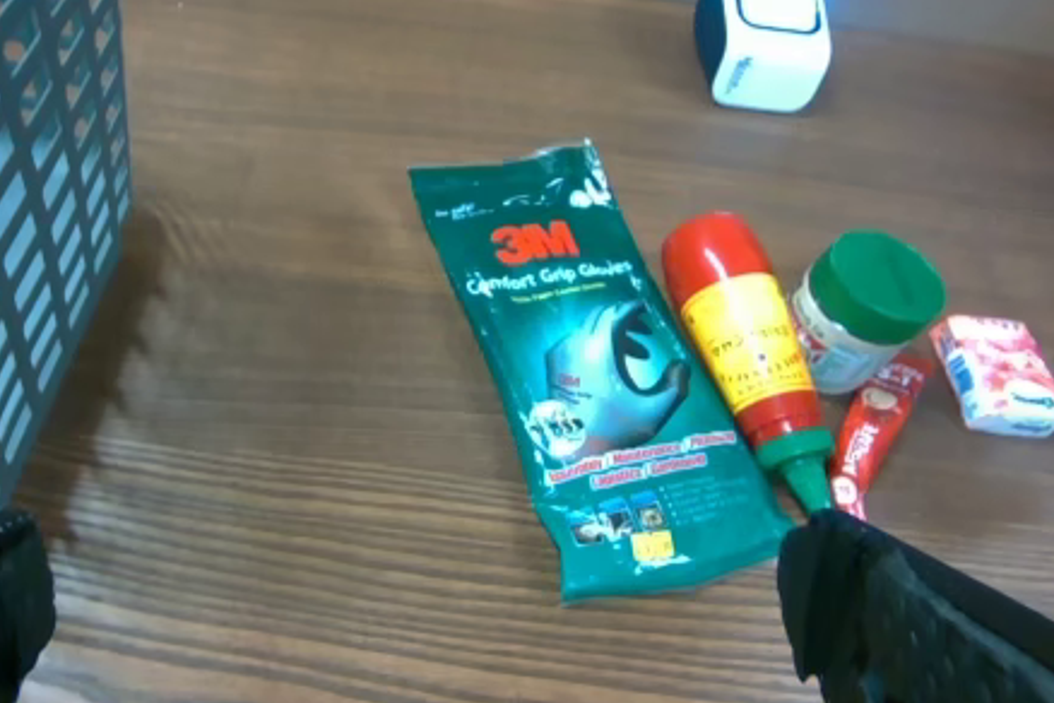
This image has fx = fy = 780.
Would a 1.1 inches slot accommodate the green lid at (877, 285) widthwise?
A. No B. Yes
A
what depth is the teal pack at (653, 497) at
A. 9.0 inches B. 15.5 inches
B
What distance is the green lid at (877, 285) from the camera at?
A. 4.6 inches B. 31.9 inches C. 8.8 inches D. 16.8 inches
D
